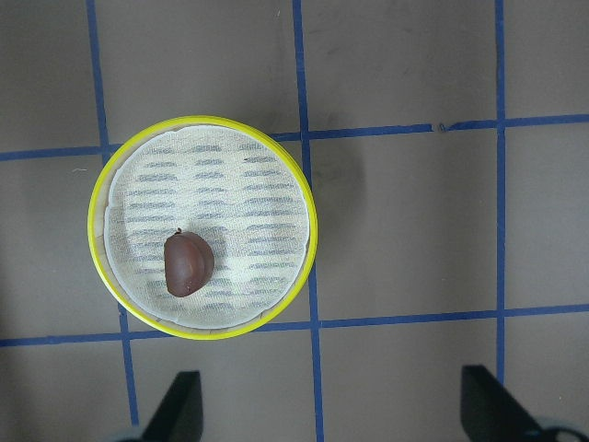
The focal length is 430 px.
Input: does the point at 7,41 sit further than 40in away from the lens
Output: No.
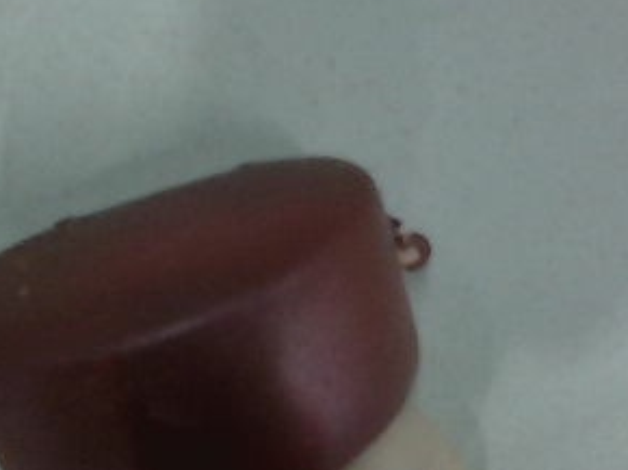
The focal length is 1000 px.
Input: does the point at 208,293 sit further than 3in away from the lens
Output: Yes.
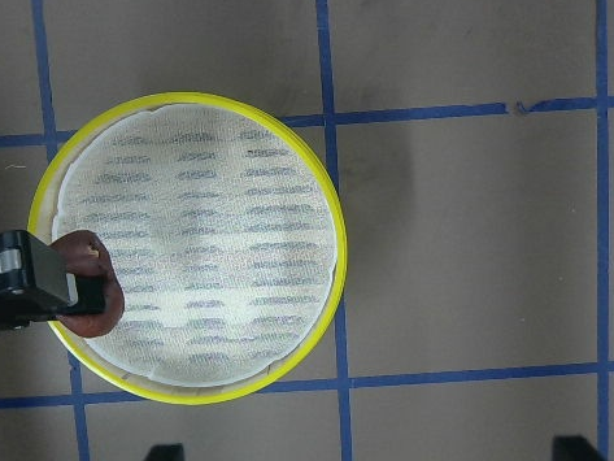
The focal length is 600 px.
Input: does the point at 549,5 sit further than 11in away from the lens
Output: Yes.
